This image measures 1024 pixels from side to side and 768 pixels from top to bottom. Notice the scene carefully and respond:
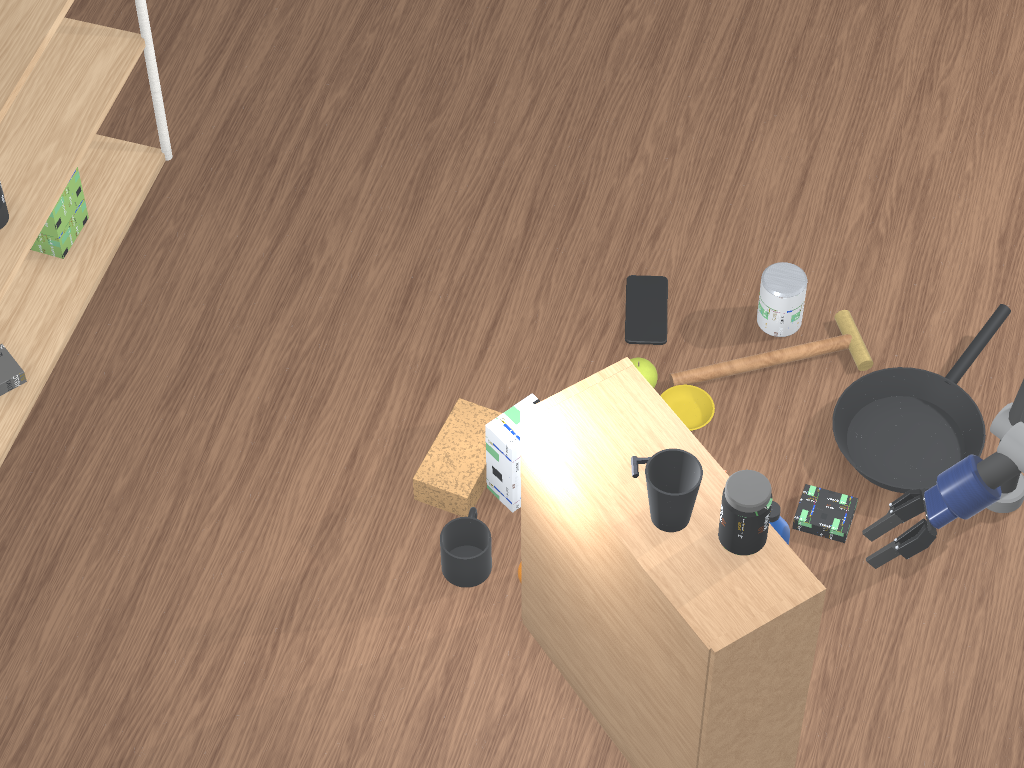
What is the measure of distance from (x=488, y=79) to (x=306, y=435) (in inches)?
33.16

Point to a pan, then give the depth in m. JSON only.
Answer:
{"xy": [912, 420], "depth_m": 3.849}

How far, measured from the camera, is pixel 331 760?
3486 millimetres

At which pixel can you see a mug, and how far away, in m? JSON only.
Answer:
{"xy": [466, 551], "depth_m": 3.701}

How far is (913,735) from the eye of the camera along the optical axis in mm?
3505

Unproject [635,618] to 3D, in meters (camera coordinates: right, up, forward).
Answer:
(0.163, -0.309, 3.182)

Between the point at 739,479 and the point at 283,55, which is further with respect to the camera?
the point at 283,55

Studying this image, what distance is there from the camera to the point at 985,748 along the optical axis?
349.1cm

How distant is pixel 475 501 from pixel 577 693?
37.3 cm

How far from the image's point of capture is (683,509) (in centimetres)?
305.8

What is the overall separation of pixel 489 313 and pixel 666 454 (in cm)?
97.8

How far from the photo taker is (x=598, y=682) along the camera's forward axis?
11.278ft

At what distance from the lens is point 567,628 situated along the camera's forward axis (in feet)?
11.322

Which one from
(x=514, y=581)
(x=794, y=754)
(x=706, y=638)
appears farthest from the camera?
(x=514, y=581)

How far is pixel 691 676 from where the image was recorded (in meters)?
3.095

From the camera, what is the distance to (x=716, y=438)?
3835 mm

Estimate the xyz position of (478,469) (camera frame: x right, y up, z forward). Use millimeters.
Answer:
(-52, -132, 3730)

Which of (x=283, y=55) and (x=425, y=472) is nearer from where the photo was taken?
(x=425, y=472)

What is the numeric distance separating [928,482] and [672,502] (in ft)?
2.834
